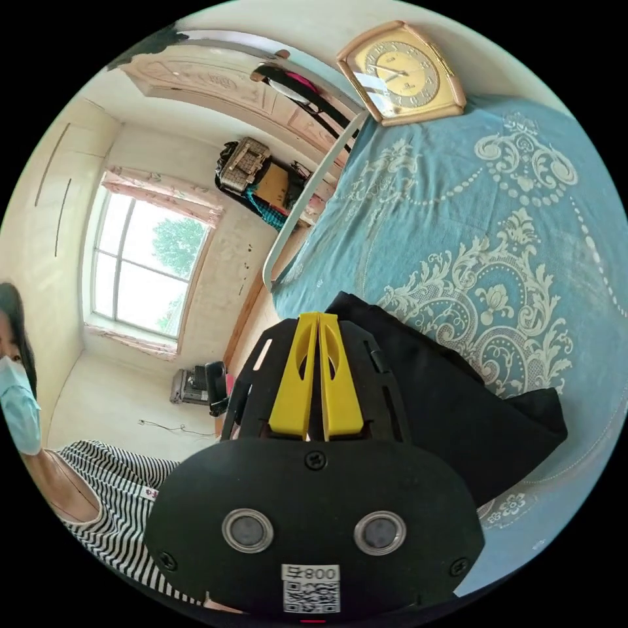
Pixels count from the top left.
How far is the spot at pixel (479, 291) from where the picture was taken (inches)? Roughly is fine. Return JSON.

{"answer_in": 9}

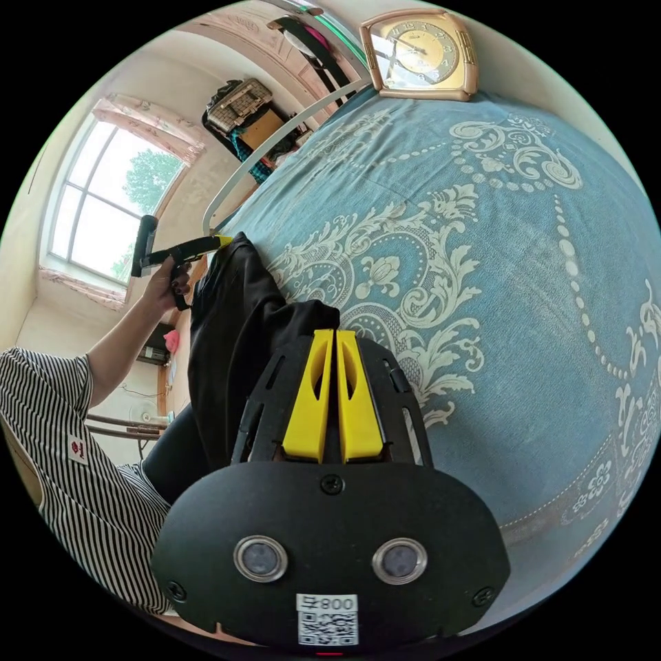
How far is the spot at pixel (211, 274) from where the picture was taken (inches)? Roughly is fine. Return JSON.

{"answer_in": 16}

